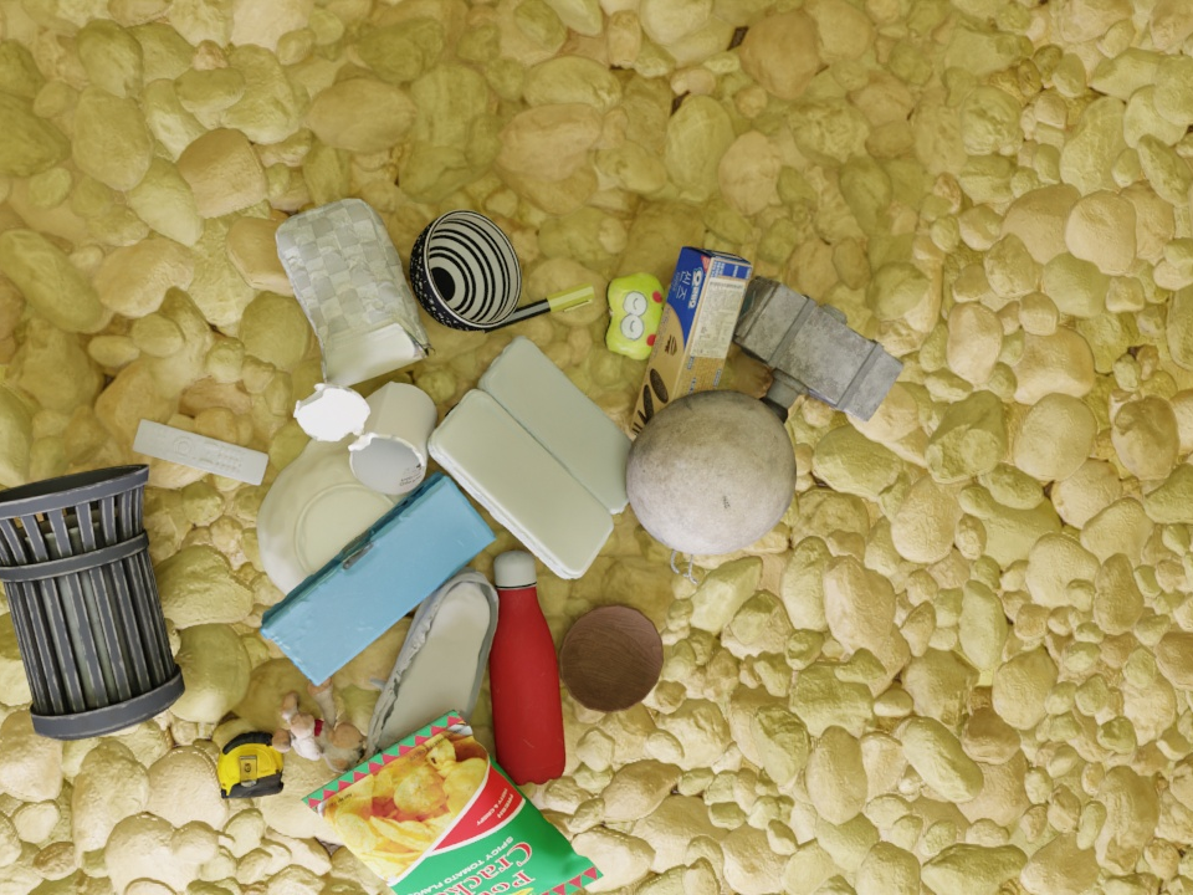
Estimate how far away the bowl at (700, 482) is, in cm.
114.3
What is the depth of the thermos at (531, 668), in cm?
118.7
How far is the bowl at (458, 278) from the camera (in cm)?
115.2
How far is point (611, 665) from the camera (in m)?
1.20
